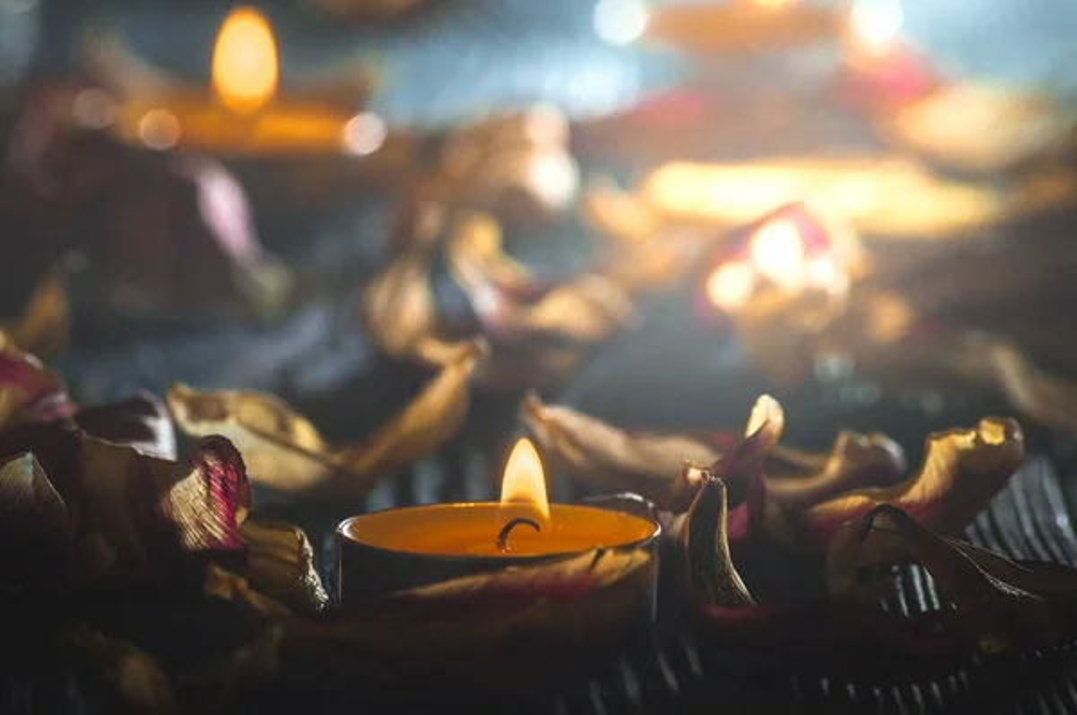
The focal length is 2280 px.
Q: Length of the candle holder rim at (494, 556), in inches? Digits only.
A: 1.5
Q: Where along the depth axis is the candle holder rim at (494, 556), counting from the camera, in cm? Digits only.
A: 25.0
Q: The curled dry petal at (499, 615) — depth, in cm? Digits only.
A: 24.9
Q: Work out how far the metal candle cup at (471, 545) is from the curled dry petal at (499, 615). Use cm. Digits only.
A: 2.9
